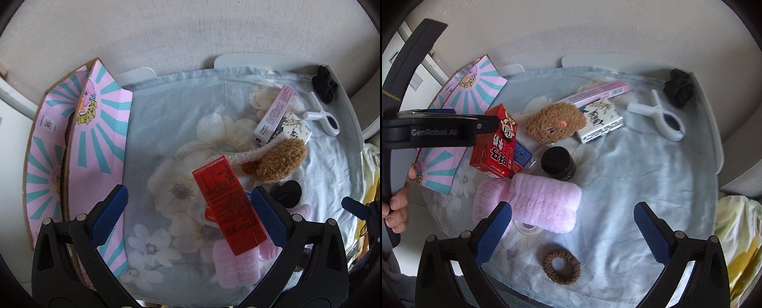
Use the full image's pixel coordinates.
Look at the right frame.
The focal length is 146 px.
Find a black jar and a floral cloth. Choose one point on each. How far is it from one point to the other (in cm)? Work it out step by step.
Black jar: at (557, 163), depth ≈ 16.1 cm
Floral cloth: at (643, 178), depth ≈ 15.9 cm
Offset across the image ≈ 10.3 cm
Depth offset = 16.1 - 15.9 = 0.2 cm
Straight-line distance = sqrt(offset across the image^2 + depth offset^2) = sqrt(10.3^2 + 0.2^2) = 10.3 cm
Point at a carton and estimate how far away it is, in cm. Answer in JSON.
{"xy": [495, 144], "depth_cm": 14.6}
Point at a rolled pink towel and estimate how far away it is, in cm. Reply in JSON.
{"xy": [543, 201], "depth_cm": 13.4}
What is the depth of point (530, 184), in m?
0.14
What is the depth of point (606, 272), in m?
0.12
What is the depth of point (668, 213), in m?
0.14
